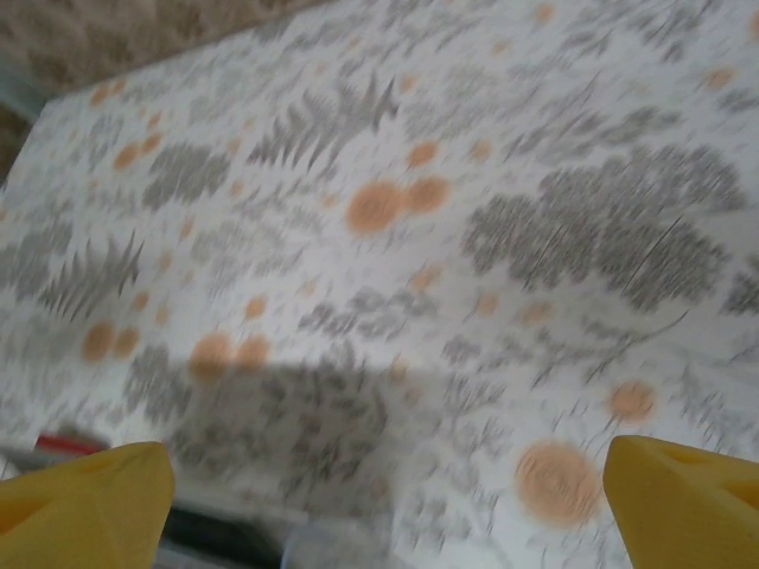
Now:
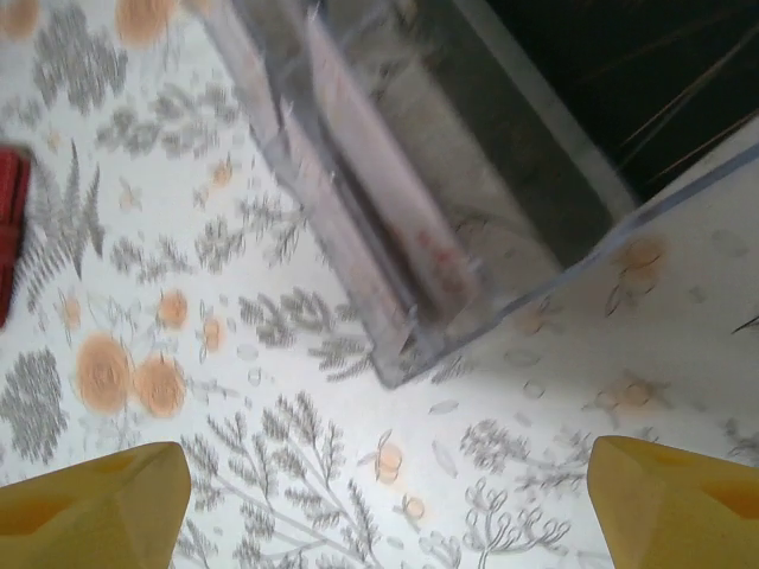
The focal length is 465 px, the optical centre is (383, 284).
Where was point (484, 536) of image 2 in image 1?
out of view
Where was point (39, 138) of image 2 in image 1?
[117, 436]
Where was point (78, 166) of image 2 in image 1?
hidden
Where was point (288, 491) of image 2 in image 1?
out of view
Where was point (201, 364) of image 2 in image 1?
out of view
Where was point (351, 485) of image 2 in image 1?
out of view
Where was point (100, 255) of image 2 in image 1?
hidden
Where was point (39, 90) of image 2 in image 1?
[125, 400]
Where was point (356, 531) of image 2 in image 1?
out of view
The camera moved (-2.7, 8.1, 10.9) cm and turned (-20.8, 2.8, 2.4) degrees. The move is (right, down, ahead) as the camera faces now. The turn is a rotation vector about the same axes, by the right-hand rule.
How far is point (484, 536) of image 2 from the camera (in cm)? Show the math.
Same point in image 1: out of view, so can't triangulate
Depth ≈ 16.1 cm
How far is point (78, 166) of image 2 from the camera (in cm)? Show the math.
Same point in image 1: hidden, so can't triangulate
Depth ≈ 25.6 cm
